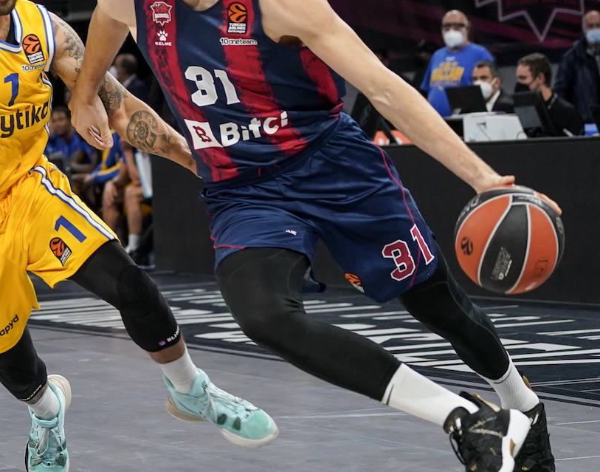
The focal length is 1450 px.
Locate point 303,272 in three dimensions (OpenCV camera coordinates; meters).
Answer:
(0.01, 0.10, 4.20)

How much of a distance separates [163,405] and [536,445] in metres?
2.44

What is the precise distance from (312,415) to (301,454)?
2.76 ft

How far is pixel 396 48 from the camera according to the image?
48.7 ft

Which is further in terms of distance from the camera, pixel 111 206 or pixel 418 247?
pixel 111 206

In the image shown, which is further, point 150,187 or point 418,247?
point 150,187

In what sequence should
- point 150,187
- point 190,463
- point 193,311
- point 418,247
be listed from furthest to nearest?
point 150,187
point 193,311
point 190,463
point 418,247

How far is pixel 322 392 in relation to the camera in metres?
6.70

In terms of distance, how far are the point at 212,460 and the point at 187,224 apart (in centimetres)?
778

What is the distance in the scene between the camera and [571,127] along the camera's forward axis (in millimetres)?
11118

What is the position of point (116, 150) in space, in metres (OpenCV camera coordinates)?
(-1.72, -0.80, 13.58)

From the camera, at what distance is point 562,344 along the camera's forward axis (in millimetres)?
7978

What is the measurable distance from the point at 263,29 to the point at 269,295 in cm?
78

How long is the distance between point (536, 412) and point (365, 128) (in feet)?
25.4

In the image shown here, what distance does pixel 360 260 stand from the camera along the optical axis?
168 inches

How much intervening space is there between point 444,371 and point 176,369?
2.65 metres

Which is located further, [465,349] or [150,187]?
[150,187]

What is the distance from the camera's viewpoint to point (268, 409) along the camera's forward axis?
20.6 feet

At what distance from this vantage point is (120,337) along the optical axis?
907 cm

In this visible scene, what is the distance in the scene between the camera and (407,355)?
304 inches

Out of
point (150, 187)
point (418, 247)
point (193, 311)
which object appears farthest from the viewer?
point (150, 187)

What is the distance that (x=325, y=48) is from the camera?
160 inches

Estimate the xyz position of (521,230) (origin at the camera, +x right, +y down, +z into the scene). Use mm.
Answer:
(615, -17, 4075)
